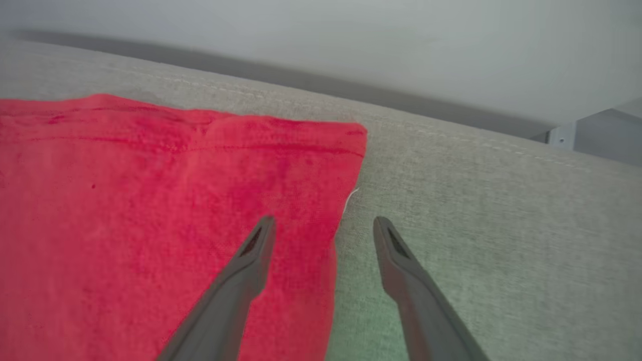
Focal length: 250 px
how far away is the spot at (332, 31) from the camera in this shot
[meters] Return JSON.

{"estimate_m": 0.23}

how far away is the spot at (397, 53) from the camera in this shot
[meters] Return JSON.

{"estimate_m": 0.25}

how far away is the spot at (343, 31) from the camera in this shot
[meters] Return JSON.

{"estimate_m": 0.23}

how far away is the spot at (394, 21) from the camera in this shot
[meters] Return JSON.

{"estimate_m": 0.21}

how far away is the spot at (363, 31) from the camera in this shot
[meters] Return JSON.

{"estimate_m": 0.23}

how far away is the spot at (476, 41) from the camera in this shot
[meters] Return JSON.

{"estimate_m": 0.22}

